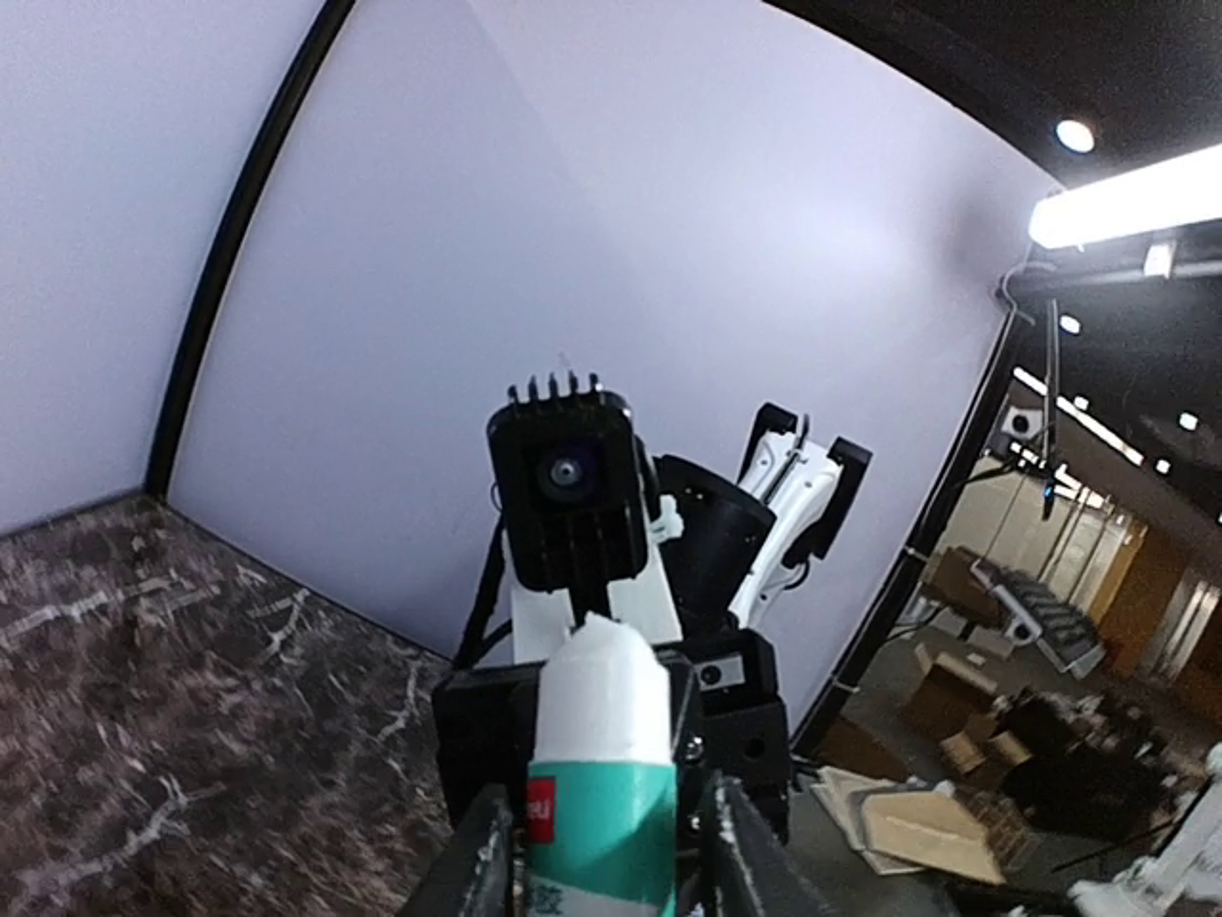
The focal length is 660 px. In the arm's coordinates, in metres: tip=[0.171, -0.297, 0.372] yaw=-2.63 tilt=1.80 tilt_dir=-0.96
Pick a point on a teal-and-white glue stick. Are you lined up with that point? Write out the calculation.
Teal-and-white glue stick: at (600, 791)
Where the gripper would land if lowered straight down: (610, 808)
Offset right in the picture: about -0.004 m
Offset up in the picture: about -0.005 m (measured parallel to the ground, though from here the point appears above the landing spot)
Picture right, in the arm's axes = (cos(yaw), sin(yaw)) = (cos(-2.63), sin(-2.63)) = (-0.872, -0.490)
Picture up, in the arm's axes = (-sin(yaw), cos(yaw)) = (0.490, -0.872)
Move = offset right * picture right + offset up * picture up = -0.004 * (-0.872, -0.490) + (-0.005) * (0.490, -0.872) = (0.001, 0.006) m
Goal = tip + move = (0.171, -0.297) + (0.001, 0.006) = (0.172, -0.291) m
Distance to move = sqrt(0.001^2 + 0.006^2) = 0.006 m
Lined up (within 0.02 m)? 0.006 < 0.02, so yes
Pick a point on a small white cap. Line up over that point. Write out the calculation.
Small white cap: at (604, 686)
Where the gripper would land if lowered straight down: (610, 808)
Offset right in the picture: about -0.008 m
Offset up in the picture: about 0.008 m
Picture right, in the arm's axes = (cos(yaw), sin(yaw)) = (cos(-2.63), sin(-2.63)) = (-0.872, -0.490)
Picture up, in the arm's axes = (-sin(yaw), cos(yaw)) = (0.490, -0.872)
Move = offset right * picture right + offset up * picture up = -0.008 * (-0.872, -0.490) + 0.008 * (0.490, -0.872) = (0.011, -0.003) m
Goal = tip + move = (0.171, -0.297) + (0.011, -0.003) = (0.182, -0.300) m
Distance to move = sqrt(0.011^2 + (-0.003)^2) = 0.011 m
Lined up already (within 0.02 m)? 0.011 < 0.02, so yes
